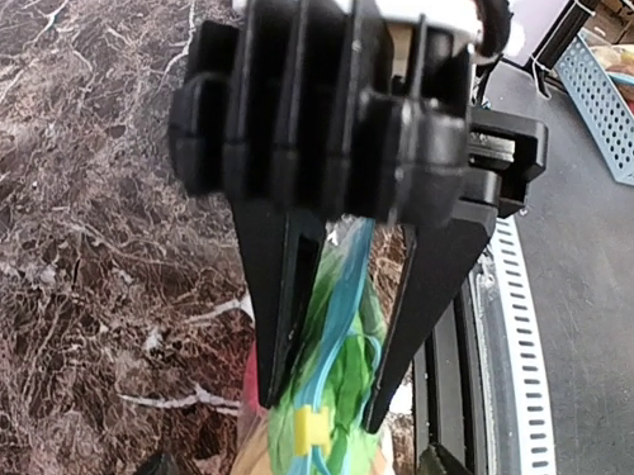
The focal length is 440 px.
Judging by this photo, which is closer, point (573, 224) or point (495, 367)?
point (495, 367)

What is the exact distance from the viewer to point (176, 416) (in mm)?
219

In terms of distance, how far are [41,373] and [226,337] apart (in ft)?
0.374

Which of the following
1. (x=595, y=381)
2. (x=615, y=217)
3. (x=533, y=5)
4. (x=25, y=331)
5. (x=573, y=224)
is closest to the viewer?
(x=25, y=331)

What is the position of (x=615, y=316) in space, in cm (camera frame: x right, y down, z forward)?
(31.2, 8.0, 37.6)

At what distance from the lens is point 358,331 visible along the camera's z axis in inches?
5.86

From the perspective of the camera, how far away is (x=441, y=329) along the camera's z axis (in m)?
0.303

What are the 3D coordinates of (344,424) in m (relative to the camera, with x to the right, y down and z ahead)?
(0.009, 0.060, 0.132)

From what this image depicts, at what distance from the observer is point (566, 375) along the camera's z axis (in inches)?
12.38

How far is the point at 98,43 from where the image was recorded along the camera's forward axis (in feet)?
1.200

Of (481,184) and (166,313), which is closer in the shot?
(481,184)

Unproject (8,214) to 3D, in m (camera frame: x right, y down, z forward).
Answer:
(-0.211, -0.016, 0.246)

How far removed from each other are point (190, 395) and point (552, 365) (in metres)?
0.282

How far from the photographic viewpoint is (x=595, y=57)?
1.781 ft

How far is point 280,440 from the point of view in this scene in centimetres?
12.6

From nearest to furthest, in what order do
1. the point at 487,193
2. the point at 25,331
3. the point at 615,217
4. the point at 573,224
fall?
1. the point at 487,193
2. the point at 25,331
3. the point at 573,224
4. the point at 615,217

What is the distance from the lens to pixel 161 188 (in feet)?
0.977

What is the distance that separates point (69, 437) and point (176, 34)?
1.269 feet

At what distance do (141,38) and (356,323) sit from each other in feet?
1.261

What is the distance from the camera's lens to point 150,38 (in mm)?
390

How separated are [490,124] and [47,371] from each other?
0.805 feet

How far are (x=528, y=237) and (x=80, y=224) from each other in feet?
1.265

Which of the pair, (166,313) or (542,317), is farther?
(542,317)
